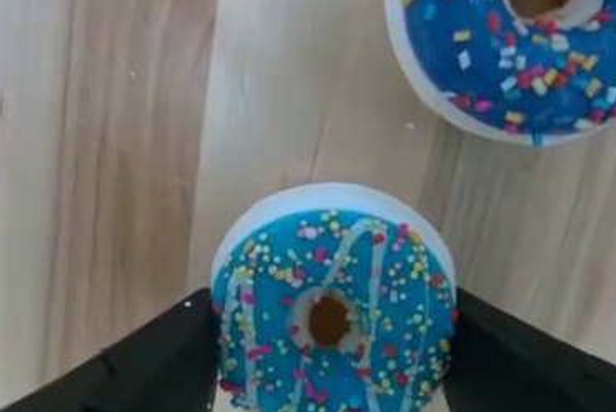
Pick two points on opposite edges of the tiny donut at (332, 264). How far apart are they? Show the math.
Actual size ≈ 3.9 cm
Opposite edges: (217, 315), (455, 315)
Size in the image = 455 − 217 = 238 px
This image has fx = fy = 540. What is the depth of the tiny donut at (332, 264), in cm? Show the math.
Depth = focal length × actual size ÷ size in the image = 540 × 3.9 ÷ 238 = 8.8 cm
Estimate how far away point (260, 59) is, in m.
0.098
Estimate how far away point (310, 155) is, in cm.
10.2
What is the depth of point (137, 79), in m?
0.100
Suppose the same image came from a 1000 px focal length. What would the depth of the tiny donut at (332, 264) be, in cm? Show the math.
Depth = focal length × actual size ÷ size in the image = 1000 × 3.9 ÷ 238 = 16.4 cm
